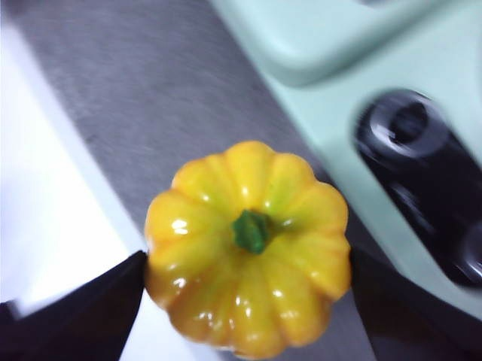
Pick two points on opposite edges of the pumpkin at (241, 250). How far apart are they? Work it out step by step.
Actual size ≈ 6.3 cm
Endpoints: (149, 250), (349, 250)
Size in pixels = 349 − 149 = 200 px
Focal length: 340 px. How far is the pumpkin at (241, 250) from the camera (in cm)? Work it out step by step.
Distance from the camera = focal length × actual size ÷ size in pixels = 340 × 6.3 ÷ 200 = 10.7 cm
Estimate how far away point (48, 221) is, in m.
0.282
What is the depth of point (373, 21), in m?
0.171
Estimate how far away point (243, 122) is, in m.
0.265
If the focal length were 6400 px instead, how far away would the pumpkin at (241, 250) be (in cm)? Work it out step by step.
Distance from the camera = focal length × actual size ÷ size in pixels = 6400 × 6.3 ÷ 200 = 201.6 cm
